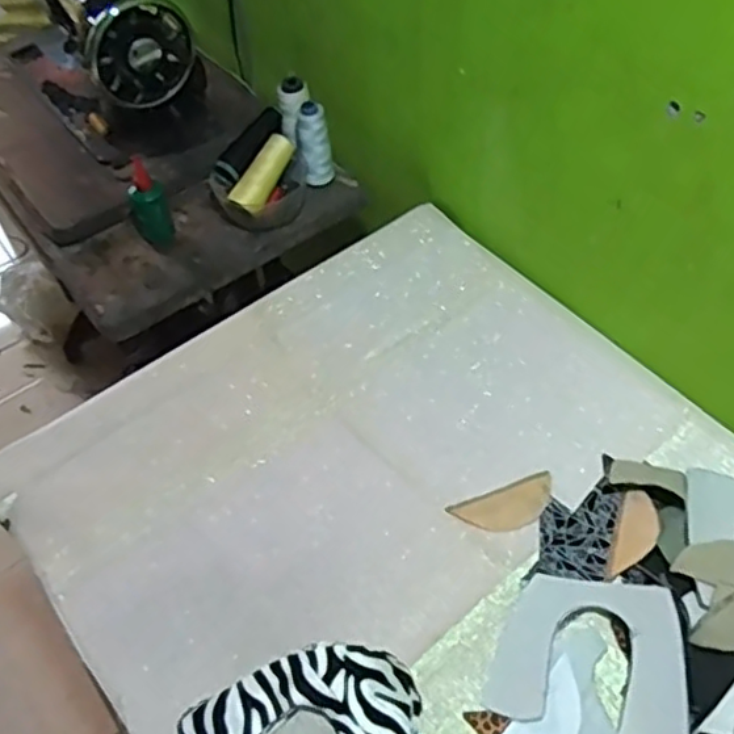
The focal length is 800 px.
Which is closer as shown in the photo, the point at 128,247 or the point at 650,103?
the point at 650,103

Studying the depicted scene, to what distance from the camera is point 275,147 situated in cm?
99.3

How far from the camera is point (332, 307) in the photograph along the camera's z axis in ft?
2.954

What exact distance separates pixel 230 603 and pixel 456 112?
0.567 metres

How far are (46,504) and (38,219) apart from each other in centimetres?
41.9

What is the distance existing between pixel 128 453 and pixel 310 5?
0.606 metres

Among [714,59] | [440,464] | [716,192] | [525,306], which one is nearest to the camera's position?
[714,59]

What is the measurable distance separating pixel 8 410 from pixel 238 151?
108.0 centimetres

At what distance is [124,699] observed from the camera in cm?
65.6

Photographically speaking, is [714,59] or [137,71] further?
[137,71]

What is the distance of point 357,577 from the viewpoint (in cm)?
71.7

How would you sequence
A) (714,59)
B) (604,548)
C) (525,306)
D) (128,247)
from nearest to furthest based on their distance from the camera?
(714,59), (604,548), (525,306), (128,247)

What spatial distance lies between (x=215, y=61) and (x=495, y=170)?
609 mm

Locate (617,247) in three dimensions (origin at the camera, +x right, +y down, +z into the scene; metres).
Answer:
(0.243, -0.116, 0.766)

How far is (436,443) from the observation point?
2.661 ft

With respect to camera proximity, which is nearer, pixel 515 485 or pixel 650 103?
pixel 650 103

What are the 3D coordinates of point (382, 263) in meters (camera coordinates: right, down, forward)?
(0.019, -0.122, 0.931)

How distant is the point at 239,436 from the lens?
82.4 centimetres

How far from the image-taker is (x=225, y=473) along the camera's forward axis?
798 mm

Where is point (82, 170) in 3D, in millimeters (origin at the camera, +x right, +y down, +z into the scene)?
(-393, -273, 1091)

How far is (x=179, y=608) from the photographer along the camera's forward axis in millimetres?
707

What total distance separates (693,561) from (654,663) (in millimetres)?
97

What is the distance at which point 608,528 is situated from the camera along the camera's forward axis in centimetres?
72.8
